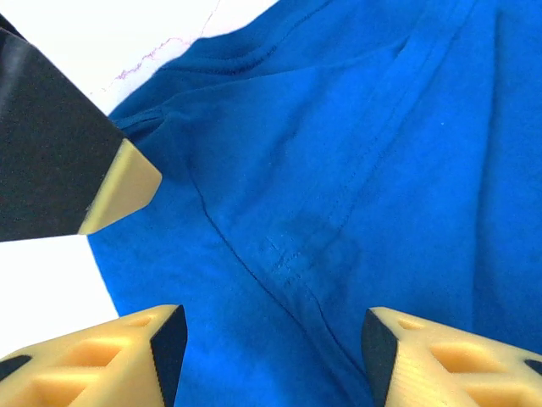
The point at column 104, row 275 sits 162 millimeters from the camera.
The point at column 349, row 242 sits 141 millimeters from the camera.
The point at column 463, row 231 has a depth from the camera of 133 millimeters.
Depth-wise, of the point at column 311, row 363 and the point at column 285, row 128, the nearer is the point at column 311, row 363.
The camera is separated from the point at column 315, row 186 by 152 millimeters.
